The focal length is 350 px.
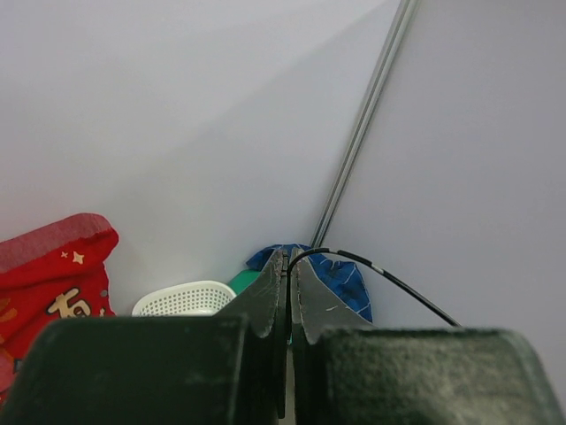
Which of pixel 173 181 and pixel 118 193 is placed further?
pixel 173 181

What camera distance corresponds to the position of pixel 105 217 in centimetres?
66.3

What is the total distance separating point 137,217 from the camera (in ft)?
2.30

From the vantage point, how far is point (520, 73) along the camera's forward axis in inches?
25.17

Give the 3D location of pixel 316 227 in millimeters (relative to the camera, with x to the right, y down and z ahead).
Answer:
(88, 43, 1062)

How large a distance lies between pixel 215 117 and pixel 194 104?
0.173 feet

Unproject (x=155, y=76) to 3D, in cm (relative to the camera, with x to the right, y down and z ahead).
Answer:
(-22.3, -23.0, 57.8)

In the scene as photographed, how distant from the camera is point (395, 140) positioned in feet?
2.83

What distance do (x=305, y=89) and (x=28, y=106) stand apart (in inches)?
20.30

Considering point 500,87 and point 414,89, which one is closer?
point 500,87

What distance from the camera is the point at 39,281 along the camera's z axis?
0.53 m

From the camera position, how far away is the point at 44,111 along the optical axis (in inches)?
20.31

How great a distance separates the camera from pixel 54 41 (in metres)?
0.48

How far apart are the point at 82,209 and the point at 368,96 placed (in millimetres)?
702

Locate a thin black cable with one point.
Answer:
(390, 278)

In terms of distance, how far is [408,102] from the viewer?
0.83 metres

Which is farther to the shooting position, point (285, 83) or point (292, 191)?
point (292, 191)

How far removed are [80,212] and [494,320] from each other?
83.9 centimetres
